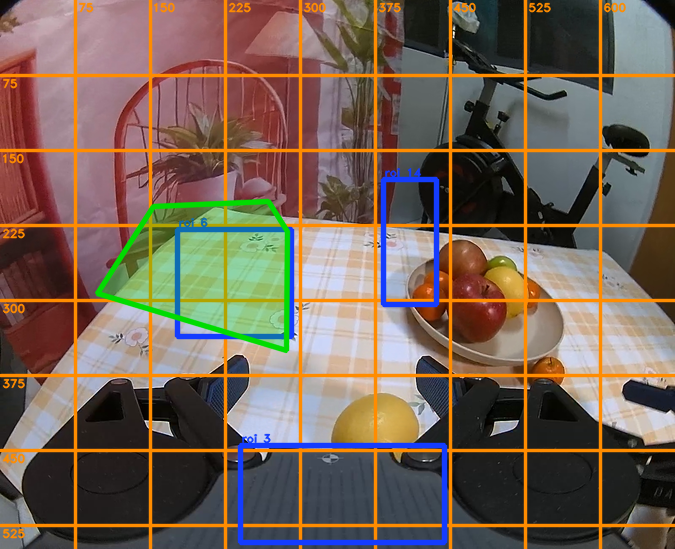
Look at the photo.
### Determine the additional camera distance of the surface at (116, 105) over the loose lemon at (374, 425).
Taking the loose lemon at (374, 425) as the reference, the surface at (116, 105) is farther away by 203 millimetres.

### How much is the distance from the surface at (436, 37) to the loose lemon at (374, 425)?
The distance from the surface at (436, 37) to the loose lemon at (374, 425) is 1989 millimetres.

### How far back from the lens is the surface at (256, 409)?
From the lens, the surface at (256, 409) is about 238 millimetres away.

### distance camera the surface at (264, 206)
Relative to the camera, the surface at (264, 206) sits at a depth of 741 millimetres.

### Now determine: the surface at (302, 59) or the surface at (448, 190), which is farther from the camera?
Between the surface at (302, 59) and the surface at (448, 190), the object deeper in the scene is the surface at (448, 190).

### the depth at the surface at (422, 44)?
From the lens, the surface at (422, 44) is about 1307 millimetres away.

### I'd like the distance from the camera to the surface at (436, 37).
The depth of the surface at (436, 37) is 1326 millimetres.

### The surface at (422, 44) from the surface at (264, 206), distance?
The estimated distance from the surface at (264, 206) to the surface at (422, 44) is 1437 millimetres.

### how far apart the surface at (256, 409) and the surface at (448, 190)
The actual distance between the surface at (256, 409) and the surface at (448, 190) is close to 1414 millimetres.

